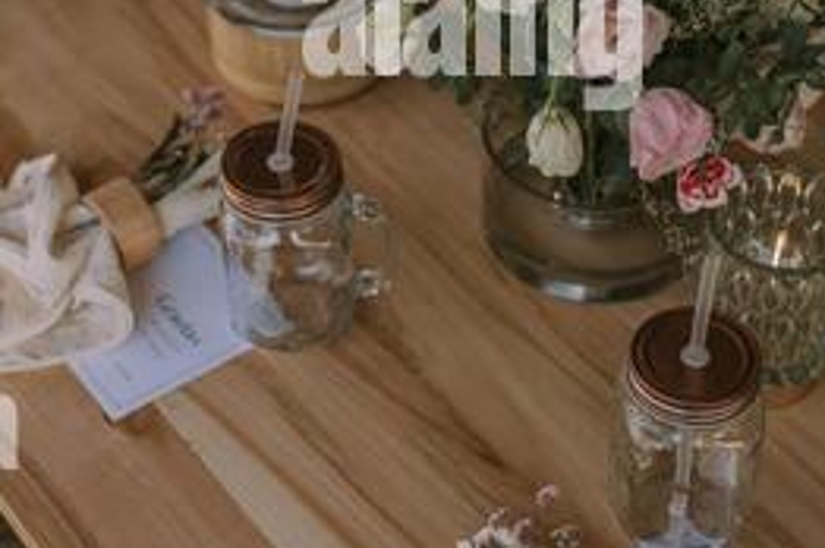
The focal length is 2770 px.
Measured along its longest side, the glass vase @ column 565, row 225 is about 0.13 meters.
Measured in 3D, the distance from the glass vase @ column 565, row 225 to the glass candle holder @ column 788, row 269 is 0.15 meters.
